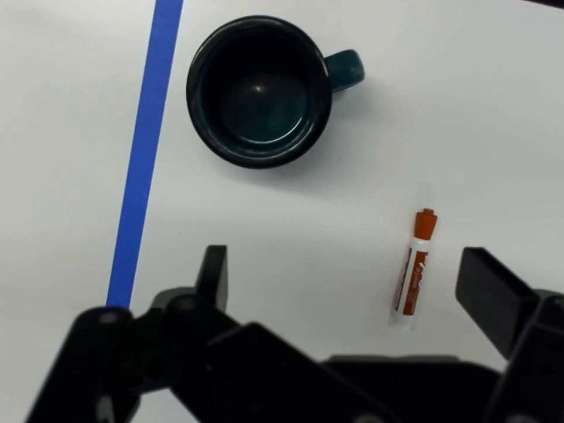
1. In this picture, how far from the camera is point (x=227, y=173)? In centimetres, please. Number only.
40.5
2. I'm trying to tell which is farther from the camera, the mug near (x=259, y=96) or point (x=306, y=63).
mug near (x=259, y=96)
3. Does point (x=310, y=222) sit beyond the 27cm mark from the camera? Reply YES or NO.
YES
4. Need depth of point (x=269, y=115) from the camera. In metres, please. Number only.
0.387
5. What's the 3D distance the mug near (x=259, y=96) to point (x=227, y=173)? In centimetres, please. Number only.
7.7
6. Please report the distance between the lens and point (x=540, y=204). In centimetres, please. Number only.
41.7
